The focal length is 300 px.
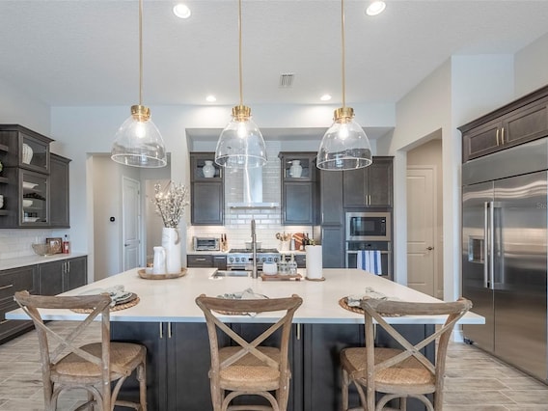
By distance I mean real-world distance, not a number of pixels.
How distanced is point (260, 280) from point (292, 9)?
2327mm

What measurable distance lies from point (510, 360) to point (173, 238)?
3190mm

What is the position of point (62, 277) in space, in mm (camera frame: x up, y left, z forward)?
(-975, 2874, 3962)

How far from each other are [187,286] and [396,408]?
1624mm

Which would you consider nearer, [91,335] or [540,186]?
[540,186]

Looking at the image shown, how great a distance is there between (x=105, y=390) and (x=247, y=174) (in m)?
3.93

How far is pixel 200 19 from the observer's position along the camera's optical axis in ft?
8.86

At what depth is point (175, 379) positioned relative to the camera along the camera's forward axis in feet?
5.87

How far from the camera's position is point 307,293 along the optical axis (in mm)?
1987

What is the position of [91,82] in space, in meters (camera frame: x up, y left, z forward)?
(1.61, 2.39, 3.83)

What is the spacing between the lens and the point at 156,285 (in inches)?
88.5

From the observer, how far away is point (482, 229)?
10.00 ft

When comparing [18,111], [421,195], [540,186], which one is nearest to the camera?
[540,186]

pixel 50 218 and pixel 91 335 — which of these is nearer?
pixel 91 335

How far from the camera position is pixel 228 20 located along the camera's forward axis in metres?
2.74

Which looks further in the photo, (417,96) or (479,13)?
(417,96)

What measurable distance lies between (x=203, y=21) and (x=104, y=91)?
2188 millimetres

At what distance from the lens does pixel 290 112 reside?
4741 mm

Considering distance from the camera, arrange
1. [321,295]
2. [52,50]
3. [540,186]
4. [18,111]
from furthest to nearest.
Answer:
[18,111] → [52,50] → [540,186] → [321,295]

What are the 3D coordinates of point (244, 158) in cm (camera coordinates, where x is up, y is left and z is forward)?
(35, 23, 227)

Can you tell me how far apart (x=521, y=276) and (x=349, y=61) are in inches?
107

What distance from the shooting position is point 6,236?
3729mm

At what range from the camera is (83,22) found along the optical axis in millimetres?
2684
